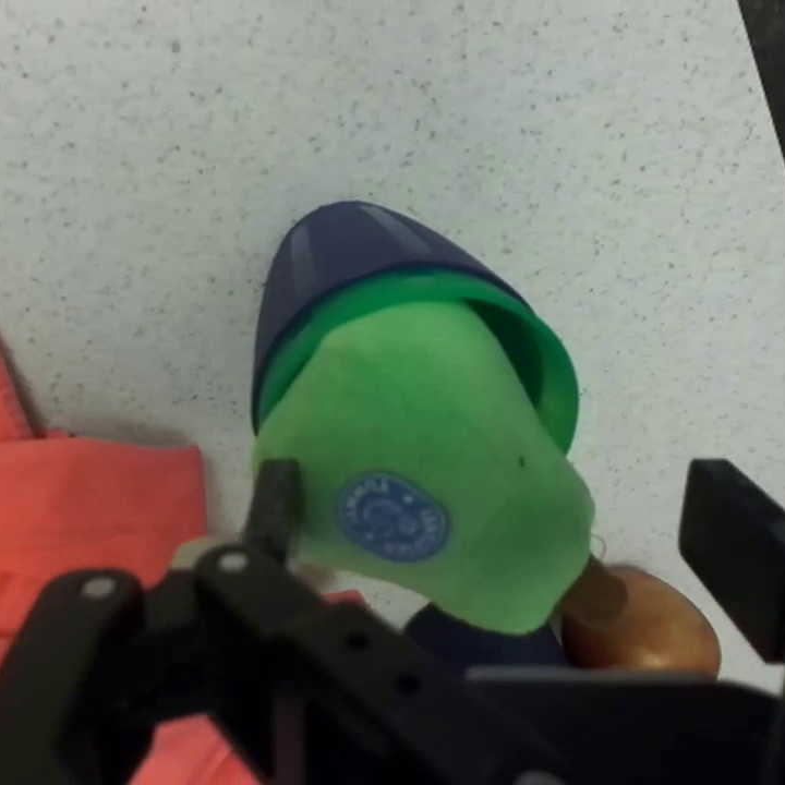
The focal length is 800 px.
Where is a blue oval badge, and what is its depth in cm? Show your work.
Pixel: (395, 521)
Edge pixels: (339, 492), (444, 544)
Span in pixels = sqrt((444 - 339)^2 + (544 - 492)^2) = 117 px
True span: about 2.4 cm
Distance from the camera = focal length * true span / span in pixels = 800 * 2.4 / 117 = 16.4 cm
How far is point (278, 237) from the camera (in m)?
0.26
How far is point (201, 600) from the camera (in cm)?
11.5
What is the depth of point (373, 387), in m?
0.16
